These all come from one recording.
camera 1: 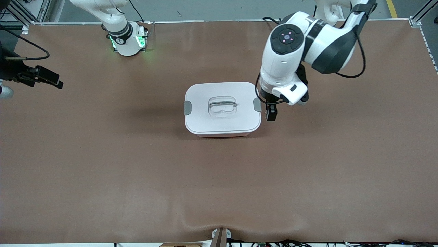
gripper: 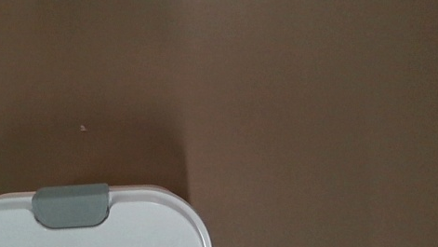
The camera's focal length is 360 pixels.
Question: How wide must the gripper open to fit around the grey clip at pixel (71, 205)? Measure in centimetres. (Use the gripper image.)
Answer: 3.6 centimeters.

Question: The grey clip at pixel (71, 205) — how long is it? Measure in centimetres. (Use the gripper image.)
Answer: 6.5 centimeters.

